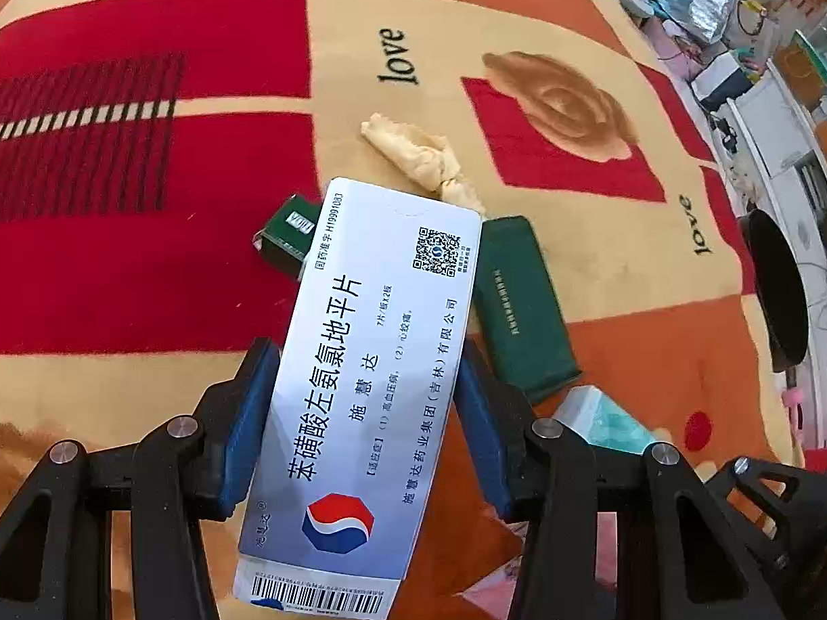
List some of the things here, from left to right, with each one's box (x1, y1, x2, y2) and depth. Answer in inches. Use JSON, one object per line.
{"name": "small green box", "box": [253, 194, 321, 279], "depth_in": 6.4}
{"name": "crumpled beige tissue", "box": [361, 113, 487, 219], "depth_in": 7.9}
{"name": "small green box", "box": [474, 217, 581, 405], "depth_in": 7.1}

